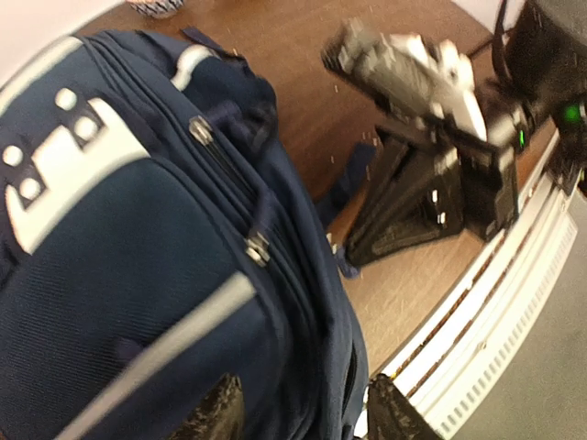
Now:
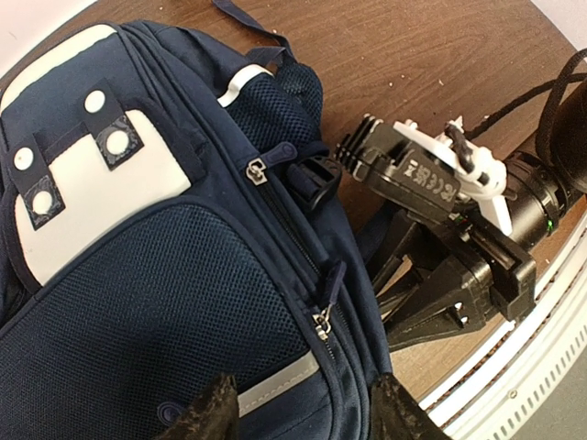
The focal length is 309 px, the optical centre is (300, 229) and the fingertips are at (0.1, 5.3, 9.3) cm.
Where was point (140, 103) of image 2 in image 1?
[100, 92]
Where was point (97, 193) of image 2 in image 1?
[72, 171]
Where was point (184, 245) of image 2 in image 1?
[138, 197]
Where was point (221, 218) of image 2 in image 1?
[168, 170]
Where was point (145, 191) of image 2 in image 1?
[108, 161]
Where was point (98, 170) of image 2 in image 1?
[74, 154]
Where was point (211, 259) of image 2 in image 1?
[159, 206]
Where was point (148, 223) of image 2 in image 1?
[108, 185]
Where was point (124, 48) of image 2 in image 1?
[89, 53]
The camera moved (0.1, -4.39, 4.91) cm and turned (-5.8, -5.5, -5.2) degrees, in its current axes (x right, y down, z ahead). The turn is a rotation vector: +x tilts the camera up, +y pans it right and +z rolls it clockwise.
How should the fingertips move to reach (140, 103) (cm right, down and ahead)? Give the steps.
In image 1: (100, 92)
Lens distortion: too large to triangulate
Depth by eye ≈ 15.9 cm
Right of the camera ≈ -9.7 cm
Down from the camera ≈ -7.6 cm
From the fingertips = (right, down, depth) − fingertips = (-9.7, -7.6, 15.9) − (0.1, 5.3, 9.3) = (-9.8, -12.9, 6.6) cm
Is that point where the fingertips would close? no
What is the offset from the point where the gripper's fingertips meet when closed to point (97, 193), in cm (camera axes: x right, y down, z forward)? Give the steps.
In image 1: (72, 171)
Lens distortion: too large to triangulate
Depth by eye ≈ 14.3 cm
Right of the camera ≈ -11.1 cm
Down from the camera ≈ -1.9 cm
From the fingertips = (right, down, depth) − fingertips = (-11.1, -1.9, 14.3) − (0.1, 5.3, 9.3) = (-11.2, -7.2, 5.0) cm
Is that point where the fingertips would close? no
